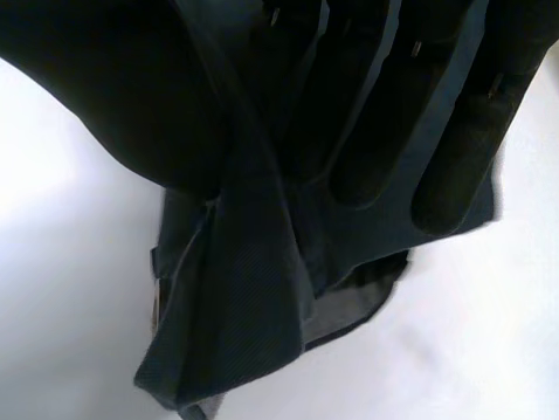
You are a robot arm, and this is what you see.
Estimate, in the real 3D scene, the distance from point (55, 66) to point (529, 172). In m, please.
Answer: 0.51
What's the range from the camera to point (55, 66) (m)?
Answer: 0.07
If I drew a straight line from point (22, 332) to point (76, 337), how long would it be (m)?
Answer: 0.02
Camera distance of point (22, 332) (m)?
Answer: 0.19
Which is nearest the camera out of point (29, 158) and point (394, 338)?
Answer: point (29, 158)
